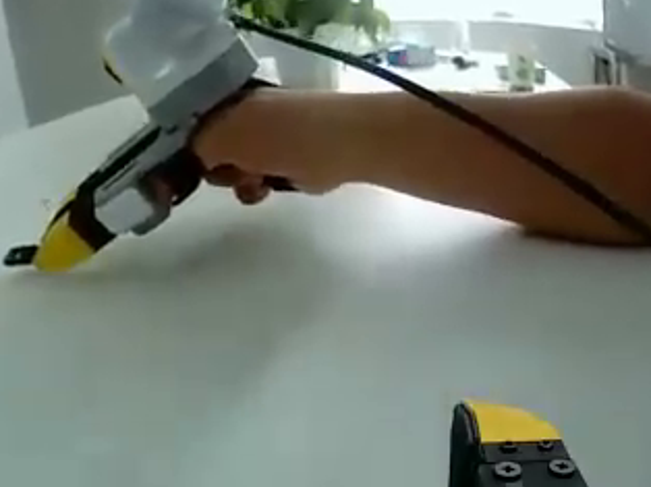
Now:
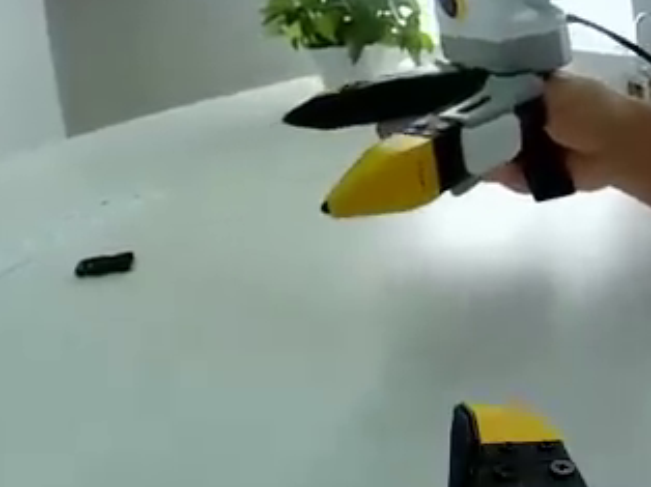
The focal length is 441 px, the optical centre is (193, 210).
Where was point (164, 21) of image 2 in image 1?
[123, 6]
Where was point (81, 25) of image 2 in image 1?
[40, 14]
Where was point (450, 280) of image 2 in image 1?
[389, 270]
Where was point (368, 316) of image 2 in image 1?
[298, 310]
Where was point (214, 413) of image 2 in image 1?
[136, 414]
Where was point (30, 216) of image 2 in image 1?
out of view
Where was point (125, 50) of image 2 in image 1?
[84, 37]
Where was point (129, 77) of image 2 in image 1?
[89, 64]
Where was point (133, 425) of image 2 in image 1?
[60, 428]
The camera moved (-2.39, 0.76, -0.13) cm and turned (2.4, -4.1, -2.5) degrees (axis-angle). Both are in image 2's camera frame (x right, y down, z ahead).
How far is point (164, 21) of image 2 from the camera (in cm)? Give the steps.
Same point in image 1: (123, 6)
Lens distortion: too large to triangulate
Depth ≈ 266.7 cm
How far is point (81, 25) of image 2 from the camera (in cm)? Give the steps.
Same point in image 1: (40, 14)
Lens distortion: too large to triangulate
Depth ≈ 309.0 cm
